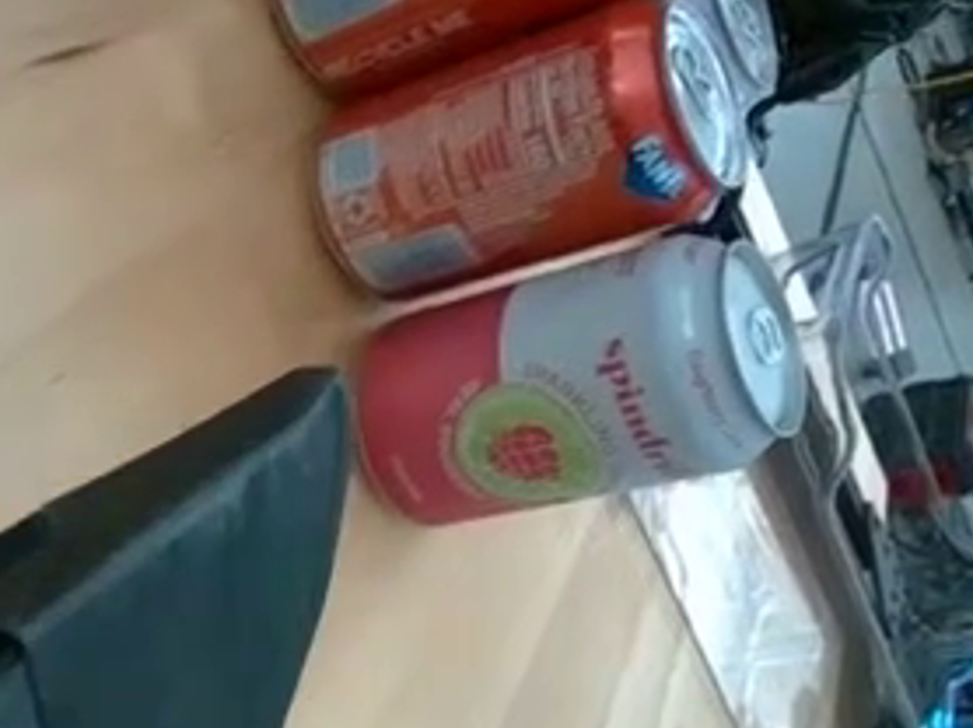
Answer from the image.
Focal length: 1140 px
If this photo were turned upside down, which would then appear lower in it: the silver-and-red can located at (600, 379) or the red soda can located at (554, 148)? The red soda can
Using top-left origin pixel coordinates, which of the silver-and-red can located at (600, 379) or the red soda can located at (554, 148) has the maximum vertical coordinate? The silver-and-red can
